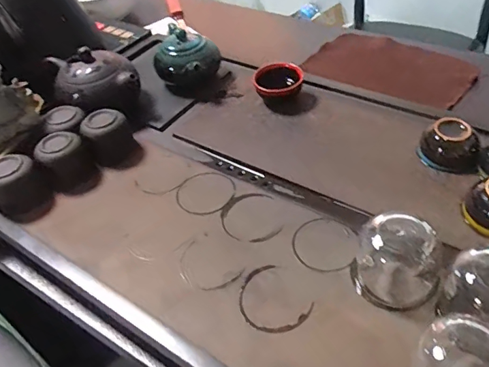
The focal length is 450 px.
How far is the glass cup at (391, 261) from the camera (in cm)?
34.5
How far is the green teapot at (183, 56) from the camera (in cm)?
60.6
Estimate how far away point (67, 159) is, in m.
0.449
